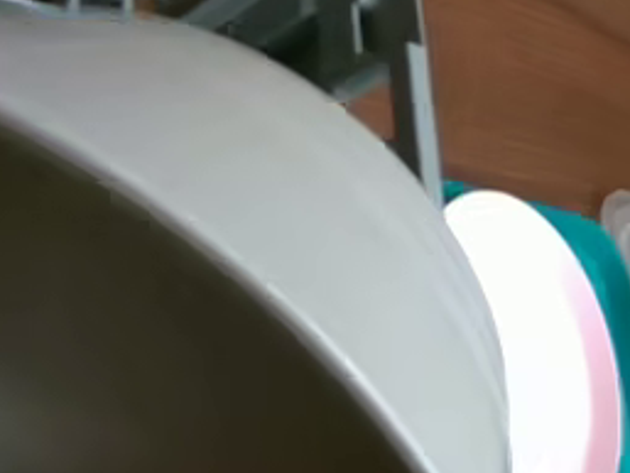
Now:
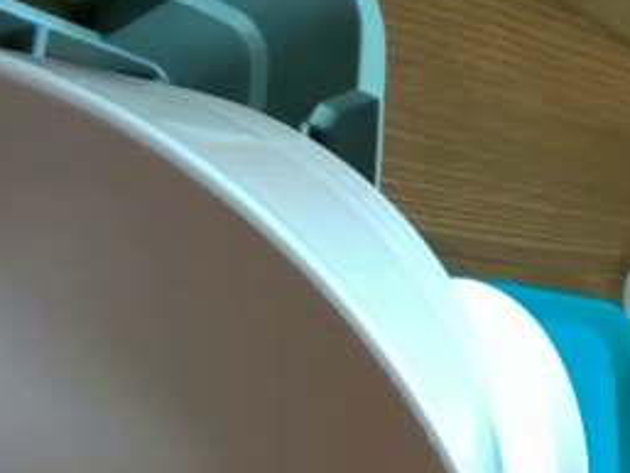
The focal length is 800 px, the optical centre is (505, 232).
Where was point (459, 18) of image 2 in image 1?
out of view
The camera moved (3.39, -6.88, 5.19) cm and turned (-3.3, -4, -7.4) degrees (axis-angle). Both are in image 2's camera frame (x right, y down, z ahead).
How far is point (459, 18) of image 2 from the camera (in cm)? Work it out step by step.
Same point in image 1: out of view, so can't triangulate
Estimated depth ~ 41.8 cm
